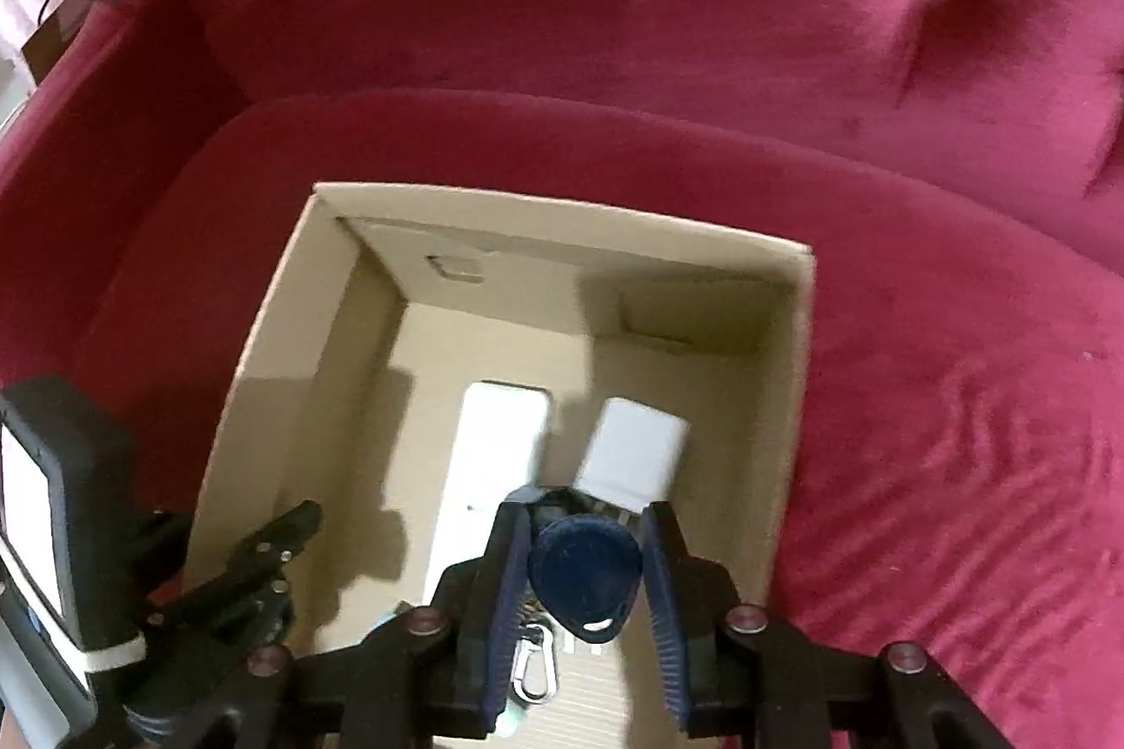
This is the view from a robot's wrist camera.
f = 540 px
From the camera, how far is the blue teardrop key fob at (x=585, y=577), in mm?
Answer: Around 112 mm.
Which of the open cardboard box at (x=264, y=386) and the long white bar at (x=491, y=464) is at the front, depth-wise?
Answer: The open cardboard box.
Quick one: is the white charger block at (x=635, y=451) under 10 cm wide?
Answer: Yes.
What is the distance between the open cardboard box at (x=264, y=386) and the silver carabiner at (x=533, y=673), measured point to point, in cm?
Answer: Around 18.8 cm.
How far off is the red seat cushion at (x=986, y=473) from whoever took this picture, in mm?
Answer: Around 247 mm.
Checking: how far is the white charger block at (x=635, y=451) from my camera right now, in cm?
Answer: Around 24.7 cm.
